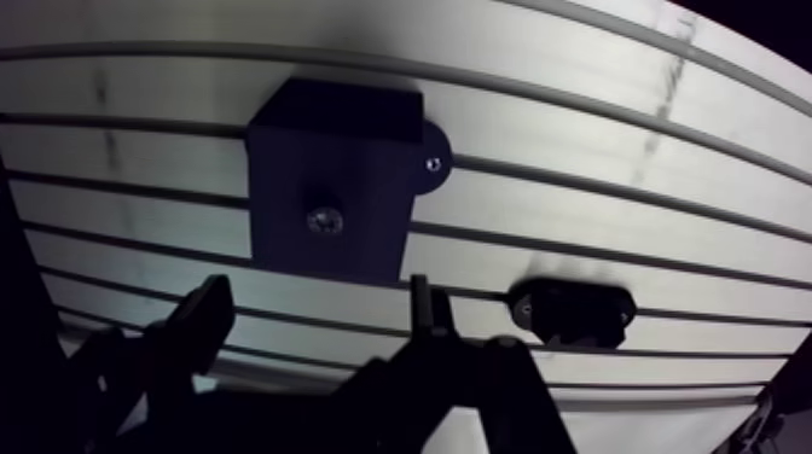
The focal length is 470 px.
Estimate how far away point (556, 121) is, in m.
0.25
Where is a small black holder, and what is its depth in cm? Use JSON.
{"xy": [348, 150], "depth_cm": 18.8}
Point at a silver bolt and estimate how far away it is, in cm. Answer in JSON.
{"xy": [325, 220], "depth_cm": 20.2}
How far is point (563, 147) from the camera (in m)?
0.26
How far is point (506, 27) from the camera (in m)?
0.22
